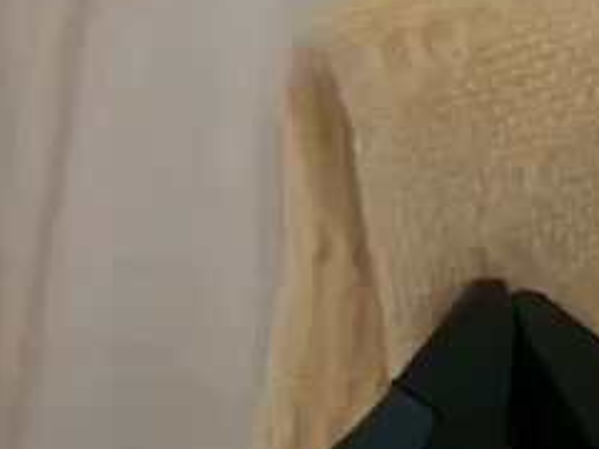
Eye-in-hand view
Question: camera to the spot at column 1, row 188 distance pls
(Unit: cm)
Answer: Approx. 15.6 cm

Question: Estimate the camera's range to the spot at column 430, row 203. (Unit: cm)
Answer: Approx. 11.3 cm

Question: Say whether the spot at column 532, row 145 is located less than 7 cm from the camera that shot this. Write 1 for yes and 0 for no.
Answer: 0

